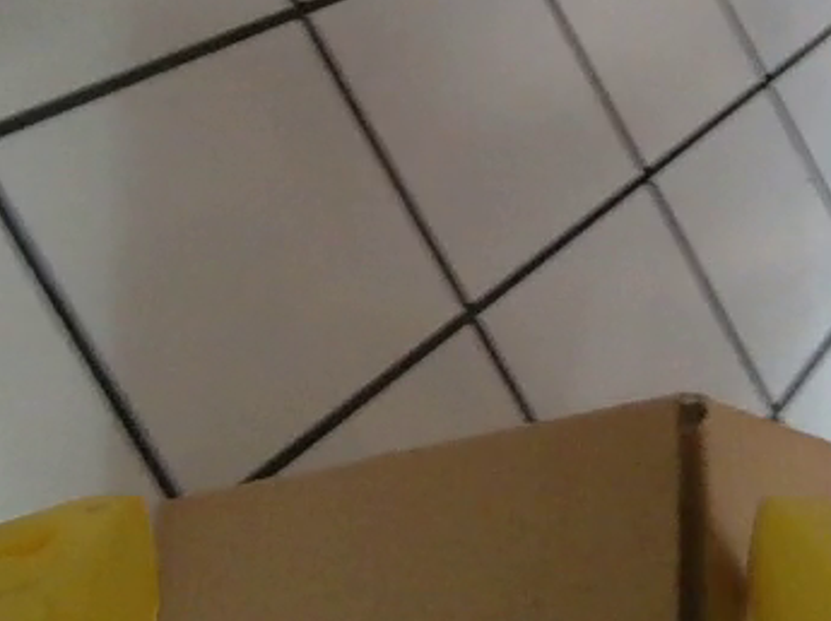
how should u move the fingers to reach the brown cardboard paper box seen at (x=521, y=595) (side, height, depth)
Answer in a sentence.

Shift 0.3 inches to the right, 0.5 inches down and 0.2 inches forward.

